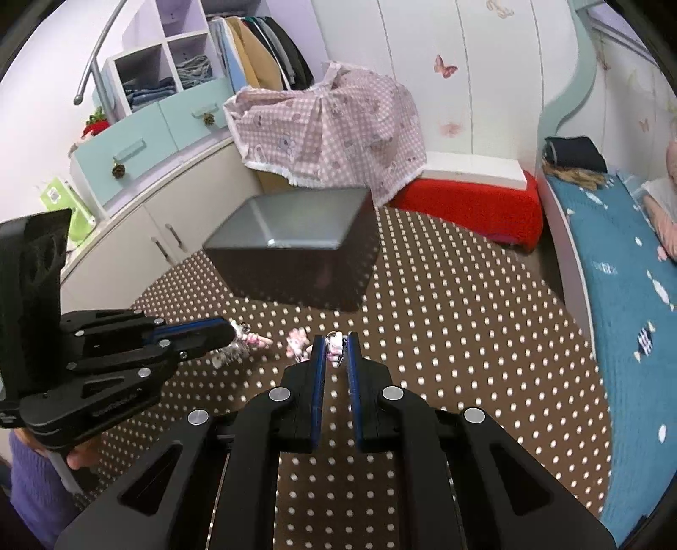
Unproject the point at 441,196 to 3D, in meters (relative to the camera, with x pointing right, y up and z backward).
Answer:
(0.505, 0.404, -1.107)

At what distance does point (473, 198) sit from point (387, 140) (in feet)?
1.552

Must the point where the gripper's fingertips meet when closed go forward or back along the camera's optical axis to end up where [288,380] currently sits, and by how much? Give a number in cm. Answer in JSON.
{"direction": "back", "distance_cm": 3.9}

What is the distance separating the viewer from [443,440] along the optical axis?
2.42 inches

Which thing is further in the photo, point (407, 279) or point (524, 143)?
point (524, 143)

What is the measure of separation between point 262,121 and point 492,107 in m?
1.117

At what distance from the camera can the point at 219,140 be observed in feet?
3.112

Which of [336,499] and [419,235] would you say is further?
[419,235]

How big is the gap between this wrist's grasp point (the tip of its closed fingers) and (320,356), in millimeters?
29

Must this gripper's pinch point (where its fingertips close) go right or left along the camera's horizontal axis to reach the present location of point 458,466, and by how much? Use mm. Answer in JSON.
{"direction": "right", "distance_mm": 35}

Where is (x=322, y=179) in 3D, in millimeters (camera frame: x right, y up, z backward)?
(-35, 322, -774)

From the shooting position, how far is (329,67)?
1028 millimetres

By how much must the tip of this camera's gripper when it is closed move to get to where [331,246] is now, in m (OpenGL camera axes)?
(-0.002, 0.060, -0.042)

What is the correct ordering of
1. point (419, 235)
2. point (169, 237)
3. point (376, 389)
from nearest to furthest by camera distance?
point (376, 389) → point (419, 235) → point (169, 237)

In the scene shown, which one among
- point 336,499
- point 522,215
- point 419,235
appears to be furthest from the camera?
point 522,215

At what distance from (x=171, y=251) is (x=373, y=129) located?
0.865 metres

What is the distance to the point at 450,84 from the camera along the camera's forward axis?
37.36 inches

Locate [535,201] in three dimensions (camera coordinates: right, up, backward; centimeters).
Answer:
(89.8, 36.2, -86.7)

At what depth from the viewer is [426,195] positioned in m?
1.142

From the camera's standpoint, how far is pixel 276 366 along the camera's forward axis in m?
0.195

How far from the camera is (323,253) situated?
17.6 cm

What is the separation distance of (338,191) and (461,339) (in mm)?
167

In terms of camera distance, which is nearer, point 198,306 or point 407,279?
point 407,279

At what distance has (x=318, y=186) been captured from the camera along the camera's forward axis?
2.726 feet

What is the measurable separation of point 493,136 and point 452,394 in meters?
1.450

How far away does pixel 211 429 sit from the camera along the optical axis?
0.062 metres

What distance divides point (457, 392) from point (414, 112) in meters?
1.326
